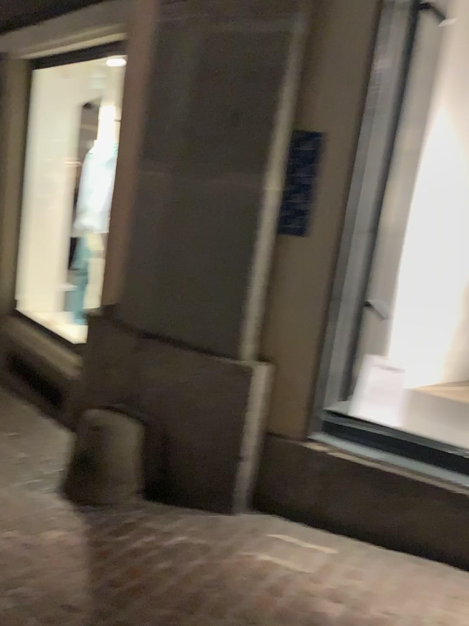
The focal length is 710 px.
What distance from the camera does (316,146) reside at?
309 centimetres

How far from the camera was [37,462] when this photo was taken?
364 cm

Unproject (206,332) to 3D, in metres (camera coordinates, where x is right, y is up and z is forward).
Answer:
(-0.13, -0.09, 3.31)

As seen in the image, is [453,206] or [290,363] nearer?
[290,363]

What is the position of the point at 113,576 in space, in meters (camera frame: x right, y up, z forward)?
(-0.45, -0.97, 2.58)

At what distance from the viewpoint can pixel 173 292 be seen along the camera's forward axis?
3.29 meters

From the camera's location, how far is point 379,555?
2954 millimetres

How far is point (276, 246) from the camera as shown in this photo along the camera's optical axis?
319 centimetres

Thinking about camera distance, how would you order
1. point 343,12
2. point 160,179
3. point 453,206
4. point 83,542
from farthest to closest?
point 453,206 → point 160,179 → point 343,12 → point 83,542

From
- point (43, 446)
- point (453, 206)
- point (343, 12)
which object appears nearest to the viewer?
point (343, 12)

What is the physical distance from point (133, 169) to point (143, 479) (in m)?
1.47

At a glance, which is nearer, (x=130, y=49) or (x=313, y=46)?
(x=313, y=46)

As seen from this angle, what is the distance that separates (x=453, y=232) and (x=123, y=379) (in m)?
2.38

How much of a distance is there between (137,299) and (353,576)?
1608 millimetres

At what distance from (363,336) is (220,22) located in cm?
208

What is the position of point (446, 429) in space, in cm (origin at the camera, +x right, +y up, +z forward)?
(99, -54, 329)

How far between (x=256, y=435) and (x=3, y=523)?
1.17 metres

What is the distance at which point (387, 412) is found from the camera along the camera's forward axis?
3.49 metres

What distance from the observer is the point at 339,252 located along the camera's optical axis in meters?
3.15

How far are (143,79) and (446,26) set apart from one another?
1964mm

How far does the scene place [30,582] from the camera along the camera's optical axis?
2503 mm

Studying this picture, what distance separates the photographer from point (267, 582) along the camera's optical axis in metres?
2.63
